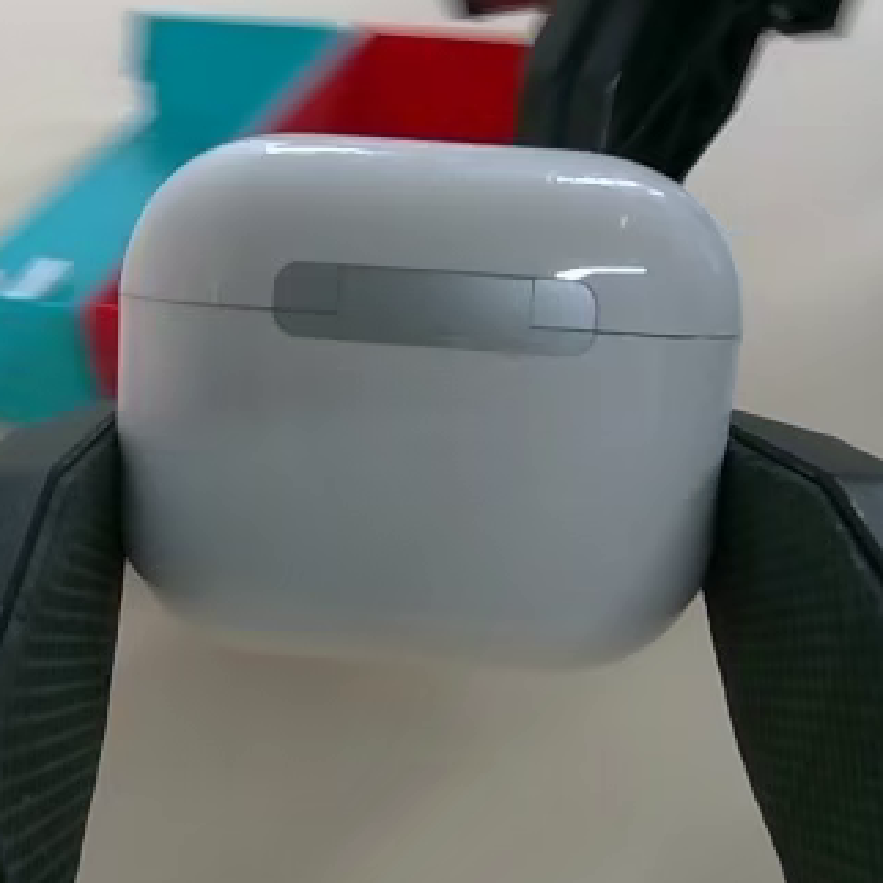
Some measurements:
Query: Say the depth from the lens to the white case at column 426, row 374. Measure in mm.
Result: About 87 mm.
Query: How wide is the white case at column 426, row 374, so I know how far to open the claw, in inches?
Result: Maybe 2.0 in.
